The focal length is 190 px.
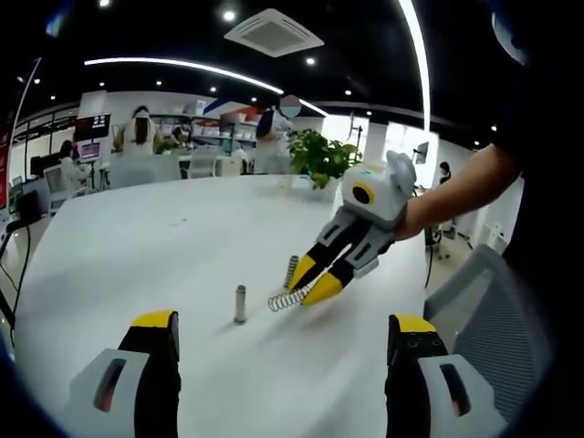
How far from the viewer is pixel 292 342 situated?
7.95 inches

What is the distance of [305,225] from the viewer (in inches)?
22.42

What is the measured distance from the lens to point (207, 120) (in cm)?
416.6

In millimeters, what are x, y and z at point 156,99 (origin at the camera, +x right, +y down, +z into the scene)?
(-3232, -3124, 3093)

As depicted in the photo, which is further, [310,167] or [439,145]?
[439,145]

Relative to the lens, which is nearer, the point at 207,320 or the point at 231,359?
the point at 231,359

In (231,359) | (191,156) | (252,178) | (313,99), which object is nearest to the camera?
(231,359)

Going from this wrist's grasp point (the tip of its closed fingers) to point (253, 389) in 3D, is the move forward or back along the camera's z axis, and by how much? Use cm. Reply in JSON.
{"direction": "forward", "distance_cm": 2.2}

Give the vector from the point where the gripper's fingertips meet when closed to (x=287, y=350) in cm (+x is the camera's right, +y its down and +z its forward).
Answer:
(-0.5, 8.4, 7.5)

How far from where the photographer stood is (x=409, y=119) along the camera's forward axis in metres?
3.78

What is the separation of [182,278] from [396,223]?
31.8 cm

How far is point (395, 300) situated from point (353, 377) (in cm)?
18.1

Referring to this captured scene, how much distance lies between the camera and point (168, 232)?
1.315 feet

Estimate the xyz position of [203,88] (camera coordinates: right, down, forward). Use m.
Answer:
(-2.195, -3.590, 3.682)

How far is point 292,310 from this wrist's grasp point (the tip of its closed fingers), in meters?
0.15

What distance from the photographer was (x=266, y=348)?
19.0 cm

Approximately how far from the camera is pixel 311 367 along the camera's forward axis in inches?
6.73

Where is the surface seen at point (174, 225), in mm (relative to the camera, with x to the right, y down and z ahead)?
(-295, -3, 438)

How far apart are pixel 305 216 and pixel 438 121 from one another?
5.00 meters

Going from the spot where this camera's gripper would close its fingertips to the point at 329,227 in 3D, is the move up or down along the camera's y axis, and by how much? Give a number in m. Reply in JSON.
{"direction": "up", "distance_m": 0.058}

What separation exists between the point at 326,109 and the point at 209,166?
13.314 feet

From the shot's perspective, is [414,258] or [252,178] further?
[252,178]

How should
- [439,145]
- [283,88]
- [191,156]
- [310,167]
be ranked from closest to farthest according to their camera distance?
1. [310,167]
2. [191,156]
3. [439,145]
4. [283,88]

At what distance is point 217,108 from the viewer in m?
4.20

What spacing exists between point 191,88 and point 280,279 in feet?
17.77

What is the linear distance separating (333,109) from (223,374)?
19.844ft

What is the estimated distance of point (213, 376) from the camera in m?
0.14
